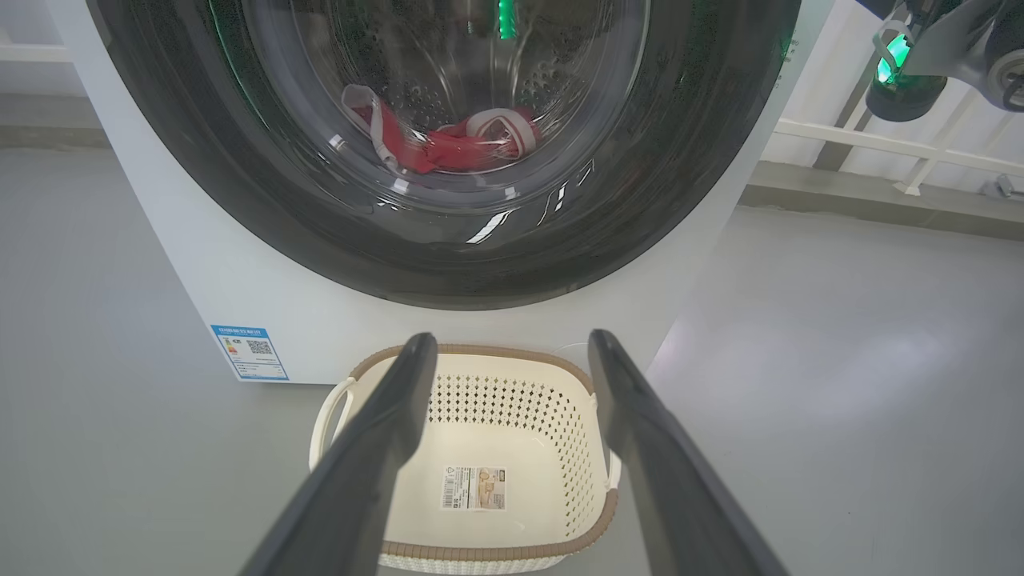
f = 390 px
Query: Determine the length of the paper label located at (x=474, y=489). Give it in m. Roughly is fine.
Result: 0.08 m
